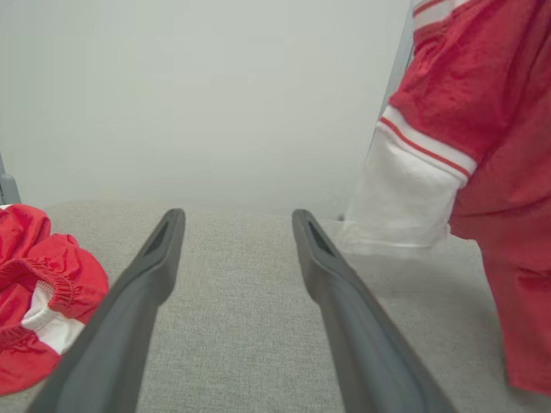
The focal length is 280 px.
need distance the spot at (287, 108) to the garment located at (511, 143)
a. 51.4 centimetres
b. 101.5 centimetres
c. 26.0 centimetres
a. 51.4 centimetres
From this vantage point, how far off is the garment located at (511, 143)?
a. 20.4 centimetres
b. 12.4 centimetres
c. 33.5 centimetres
a. 20.4 centimetres
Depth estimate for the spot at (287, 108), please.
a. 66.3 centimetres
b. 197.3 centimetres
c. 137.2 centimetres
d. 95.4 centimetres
a. 66.3 centimetres
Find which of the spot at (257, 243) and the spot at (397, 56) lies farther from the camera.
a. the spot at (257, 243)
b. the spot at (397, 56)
b. the spot at (397, 56)
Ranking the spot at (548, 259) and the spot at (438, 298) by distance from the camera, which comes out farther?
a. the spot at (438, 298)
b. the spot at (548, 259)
a. the spot at (438, 298)
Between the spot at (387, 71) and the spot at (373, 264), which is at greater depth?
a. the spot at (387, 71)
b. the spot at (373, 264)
a. the spot at (387, 71)
